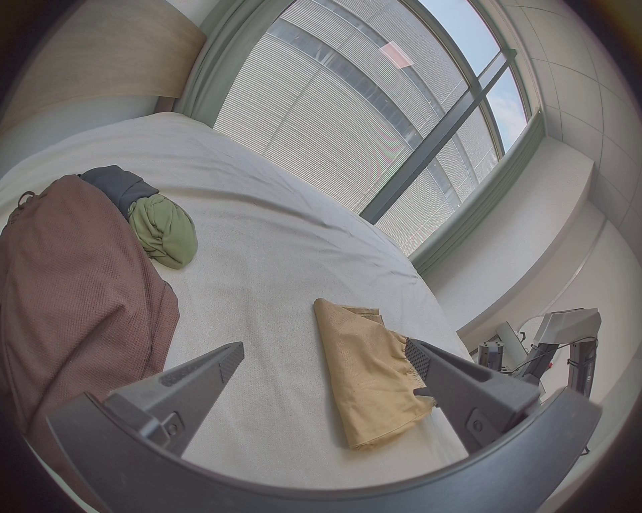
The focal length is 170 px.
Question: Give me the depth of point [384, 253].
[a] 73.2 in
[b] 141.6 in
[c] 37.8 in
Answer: [c]

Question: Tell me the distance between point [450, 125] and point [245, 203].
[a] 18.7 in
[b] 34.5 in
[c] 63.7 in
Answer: [c]

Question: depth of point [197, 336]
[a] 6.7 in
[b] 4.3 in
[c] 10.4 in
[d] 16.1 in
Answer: [a]

